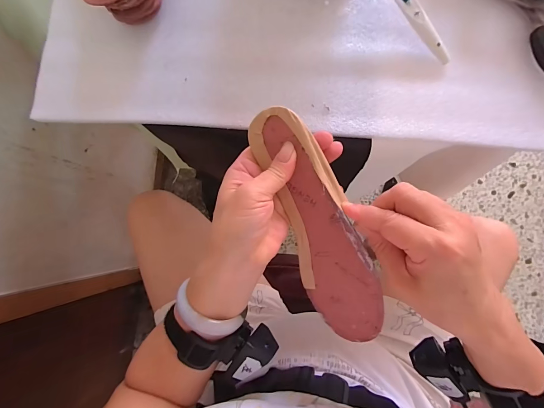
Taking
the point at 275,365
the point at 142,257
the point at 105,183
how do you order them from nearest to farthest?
the point at 275,365, the point at 142,257, the point at 105,183

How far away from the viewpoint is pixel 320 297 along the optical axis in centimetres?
29.5

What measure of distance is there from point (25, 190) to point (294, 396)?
0.545 m

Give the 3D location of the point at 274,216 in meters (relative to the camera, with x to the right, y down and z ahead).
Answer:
(0.002, 0.011, 0.265)

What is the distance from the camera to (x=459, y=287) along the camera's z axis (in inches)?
7.75

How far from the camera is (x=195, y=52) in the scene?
11.61 inches

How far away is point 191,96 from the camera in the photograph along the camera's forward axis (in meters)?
0.288

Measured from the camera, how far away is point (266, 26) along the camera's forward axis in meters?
0.300

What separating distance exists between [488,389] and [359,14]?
1.165ft

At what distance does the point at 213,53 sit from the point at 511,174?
1.045 meters

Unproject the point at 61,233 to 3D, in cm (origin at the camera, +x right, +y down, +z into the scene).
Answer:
(-43.8, 6.2, 62.2)

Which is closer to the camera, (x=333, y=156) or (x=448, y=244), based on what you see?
(x=448, y=244)

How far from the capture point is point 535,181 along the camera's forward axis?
0.935 meters

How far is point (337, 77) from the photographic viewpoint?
0.942ft

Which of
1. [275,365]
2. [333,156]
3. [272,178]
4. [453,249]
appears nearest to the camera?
[453,249]

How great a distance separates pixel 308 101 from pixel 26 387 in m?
0.748

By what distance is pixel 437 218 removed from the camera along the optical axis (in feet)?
0.668

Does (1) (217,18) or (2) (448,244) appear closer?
(2) (448,244)

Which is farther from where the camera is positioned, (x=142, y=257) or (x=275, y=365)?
(x=142, y=257)

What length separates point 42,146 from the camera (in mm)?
542

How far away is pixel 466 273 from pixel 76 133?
0.710m

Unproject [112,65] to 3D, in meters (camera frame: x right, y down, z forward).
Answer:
(-0.160, -0.139, 0.300)

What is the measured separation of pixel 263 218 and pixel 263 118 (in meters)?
0.087
